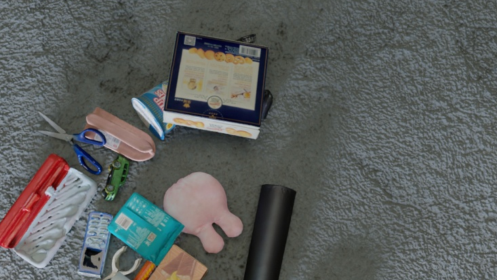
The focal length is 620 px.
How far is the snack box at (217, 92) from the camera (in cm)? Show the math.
Edge pixels: (169, 75), (272, 95)
Real span parallel to the image plane: about 19.6 cm
Span in pixels = sqrt((272 - 169)^2 + (95 - 75)^2) = 105 px
Depth = focal length * real span / span in pixels = 620 * 19.6 / 105 = 115.7 cm
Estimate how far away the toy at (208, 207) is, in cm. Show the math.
Edge pixels: (170, 186), (223, 248)
Real span parallel to the image plane: about 15.6 cm
Span in pixels = sqrt((223 - 170)^2 + (248 - 186)^2) = 82 px
Depth = focal length * real span / span in pixels = 620 * 15.6 / 82 = 118.0 cm
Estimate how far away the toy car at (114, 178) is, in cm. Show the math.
Edge pixels: (122, 156), (109, 201)
Real span parallel to the image plane: about 9.1 cm
Span in pixels = sqrt((122 - 109)^2 + (201 - 156)^2) = 47 px
Depth = focal length * real span / span in pixels = 620 * 9.1 / 47 = 120.0 cm
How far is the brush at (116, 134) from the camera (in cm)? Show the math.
Edge pixels: (86, 118), (154, 155)
Real span parallel to the image plane: about 15.1 cm
Span in pixels = sqrt((154 - 86)^2 + (155 - 118)^2) = 77 px
Depth = focal length * real span / span in pixels = 620 * 15.1 / 77 = 121.6 cm
